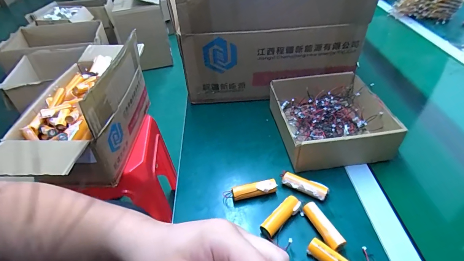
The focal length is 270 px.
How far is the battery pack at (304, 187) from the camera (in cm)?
43.3
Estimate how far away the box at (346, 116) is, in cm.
52.5
